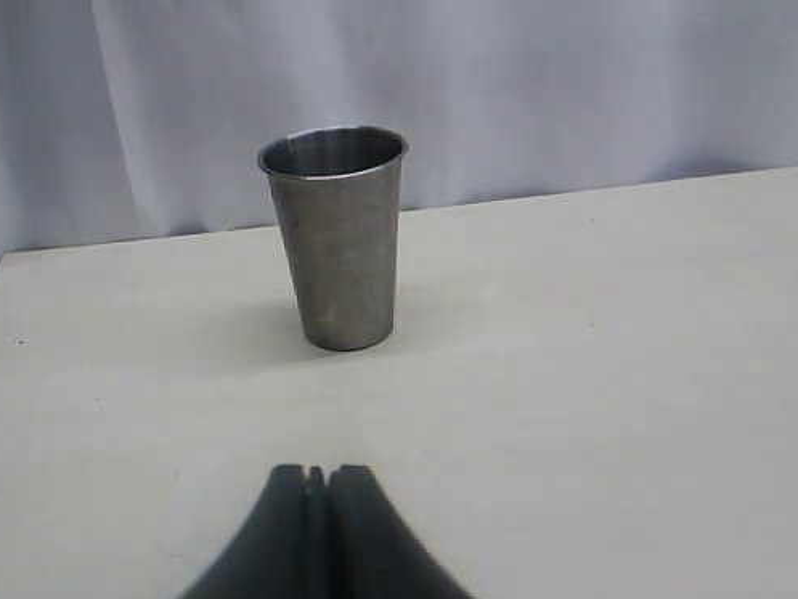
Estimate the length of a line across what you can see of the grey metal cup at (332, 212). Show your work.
Actual size: about 14.1 cm
Edge pixels: (332, 129), (332, 350)
Size in pixels = 350 - 129 = 221 px
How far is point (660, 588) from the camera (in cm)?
32.8
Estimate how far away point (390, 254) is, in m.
0.48
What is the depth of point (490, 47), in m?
0.62
